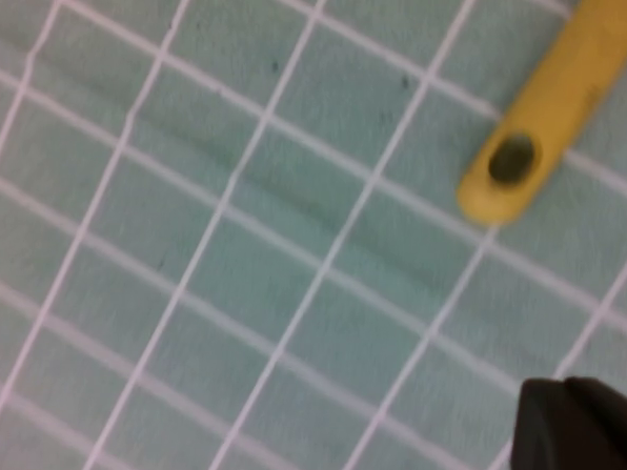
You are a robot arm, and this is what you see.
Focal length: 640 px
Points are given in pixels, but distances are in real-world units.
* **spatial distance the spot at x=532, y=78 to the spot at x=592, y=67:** 2 centimeters
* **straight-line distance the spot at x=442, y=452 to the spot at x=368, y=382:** 4 centimeters
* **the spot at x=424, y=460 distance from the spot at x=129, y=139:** 17 centimeters
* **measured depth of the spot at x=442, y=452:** 25 centimeters
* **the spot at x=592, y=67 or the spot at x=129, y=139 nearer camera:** The spot at x=592, y=67
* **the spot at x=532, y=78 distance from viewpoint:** 22 centimeters
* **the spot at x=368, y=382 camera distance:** 25 centimeters
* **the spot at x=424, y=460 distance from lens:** 25 centimeters
